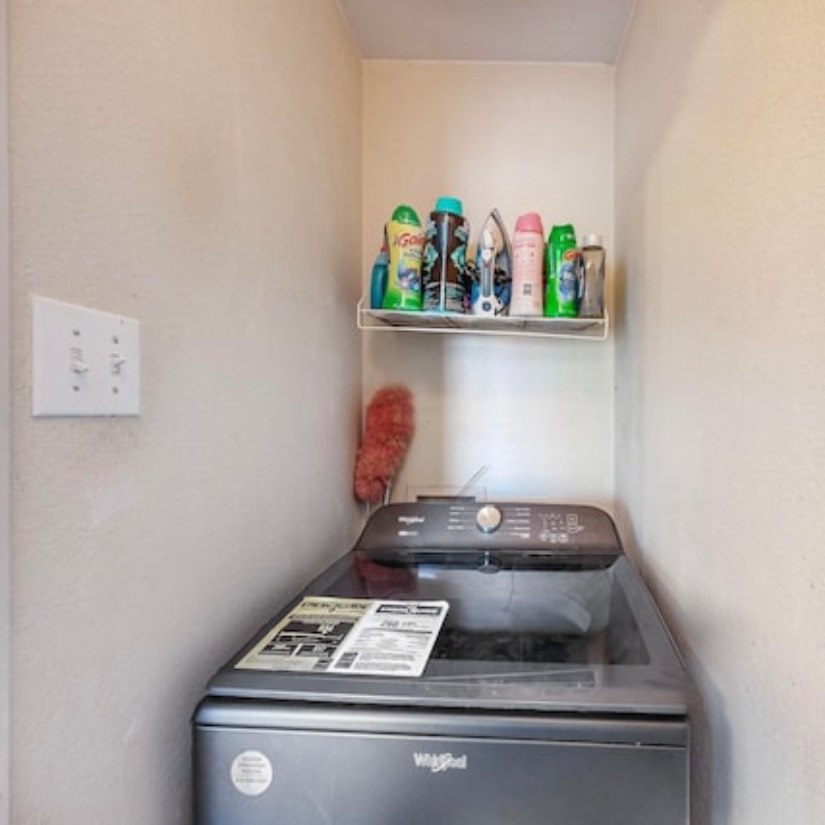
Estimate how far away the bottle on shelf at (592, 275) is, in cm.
143.9
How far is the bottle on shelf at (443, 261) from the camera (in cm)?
141.2
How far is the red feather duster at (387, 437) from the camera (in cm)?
160.5
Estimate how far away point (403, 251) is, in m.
1.378
